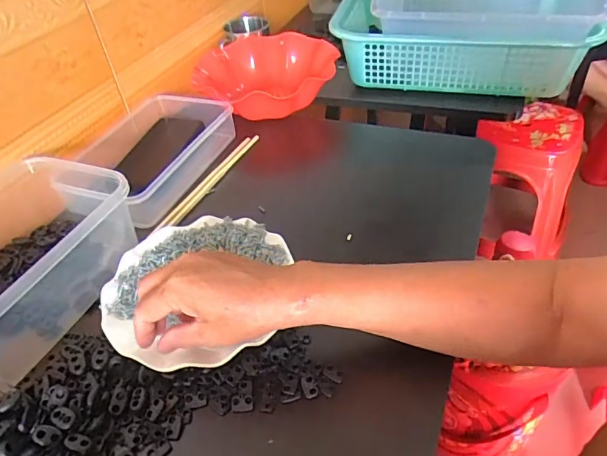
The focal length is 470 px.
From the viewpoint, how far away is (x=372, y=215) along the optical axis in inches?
22.01

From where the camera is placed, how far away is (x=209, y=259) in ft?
1.18

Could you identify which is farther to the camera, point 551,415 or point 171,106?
point 551,415

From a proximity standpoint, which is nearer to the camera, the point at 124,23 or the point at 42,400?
the point at 42,400

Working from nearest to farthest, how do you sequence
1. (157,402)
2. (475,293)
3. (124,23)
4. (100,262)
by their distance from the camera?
(475,293)
(157,402)
(100,262)
(124,23)

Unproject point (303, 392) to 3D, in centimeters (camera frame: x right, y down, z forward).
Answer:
(0.0, 13.5, 38.3)

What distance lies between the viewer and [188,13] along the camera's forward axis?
2.520 ft

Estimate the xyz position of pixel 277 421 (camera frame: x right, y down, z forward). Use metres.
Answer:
(-0.021, 0.153, 0.369)

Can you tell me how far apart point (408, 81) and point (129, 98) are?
1.402 feet

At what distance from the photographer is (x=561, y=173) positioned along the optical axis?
117.0cm

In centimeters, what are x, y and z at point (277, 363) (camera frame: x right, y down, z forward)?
(-2.2, 11.6, 39.8)

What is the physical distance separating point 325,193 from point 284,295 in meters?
0.27

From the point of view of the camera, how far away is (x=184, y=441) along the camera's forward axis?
36.6 centimetres

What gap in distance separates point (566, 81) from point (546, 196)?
0.61m

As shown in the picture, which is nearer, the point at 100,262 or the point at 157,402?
the point at 157,402

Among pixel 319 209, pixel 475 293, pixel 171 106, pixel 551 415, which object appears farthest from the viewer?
pixel 551 415

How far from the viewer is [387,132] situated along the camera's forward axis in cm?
65.7

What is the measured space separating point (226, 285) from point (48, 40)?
1.368ft

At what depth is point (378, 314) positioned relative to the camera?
0.35 metres

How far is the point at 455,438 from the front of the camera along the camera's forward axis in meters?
0.94

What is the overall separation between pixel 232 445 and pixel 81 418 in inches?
4.78

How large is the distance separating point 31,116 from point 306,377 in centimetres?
43.5

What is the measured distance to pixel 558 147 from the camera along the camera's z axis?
3.755 ft
